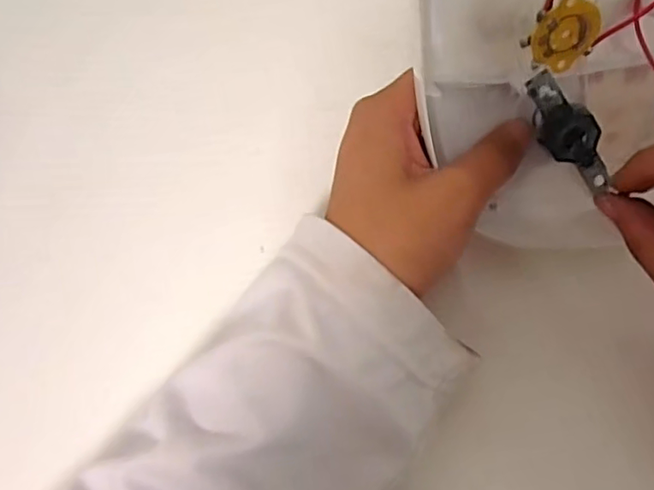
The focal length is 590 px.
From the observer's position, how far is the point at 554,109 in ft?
0.700

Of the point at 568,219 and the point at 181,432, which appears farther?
the point at 568,219

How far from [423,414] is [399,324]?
37 millimetres

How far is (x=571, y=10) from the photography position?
19.6 centimetres

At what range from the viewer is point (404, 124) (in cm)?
21.6

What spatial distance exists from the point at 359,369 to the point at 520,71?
129 mm

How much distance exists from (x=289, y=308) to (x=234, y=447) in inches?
1.82

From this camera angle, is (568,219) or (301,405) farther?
(568,219)

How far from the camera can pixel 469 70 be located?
219 millimetres

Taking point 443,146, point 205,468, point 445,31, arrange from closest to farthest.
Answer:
point 205,468
point 445,31
point 443,146

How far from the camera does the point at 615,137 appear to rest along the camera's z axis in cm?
24.8

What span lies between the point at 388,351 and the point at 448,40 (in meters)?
0.113

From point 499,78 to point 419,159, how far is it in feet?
0.152

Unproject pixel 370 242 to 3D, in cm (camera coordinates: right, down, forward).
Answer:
(1.5, -0.1, 19.6)

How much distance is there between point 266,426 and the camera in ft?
0.629

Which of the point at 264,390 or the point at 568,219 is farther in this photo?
the point at 568,219

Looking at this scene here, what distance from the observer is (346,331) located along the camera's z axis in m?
0.194

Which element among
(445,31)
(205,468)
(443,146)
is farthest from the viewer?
(443,146)

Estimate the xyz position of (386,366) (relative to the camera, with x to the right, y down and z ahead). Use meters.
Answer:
(0.020, 0.040, 0.198)

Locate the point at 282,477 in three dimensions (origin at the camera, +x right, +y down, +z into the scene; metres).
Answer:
(-0.014, 0.075, 0.196)

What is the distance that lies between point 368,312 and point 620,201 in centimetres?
10.5

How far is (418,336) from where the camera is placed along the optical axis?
200 millimetres

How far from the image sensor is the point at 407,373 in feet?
0.659
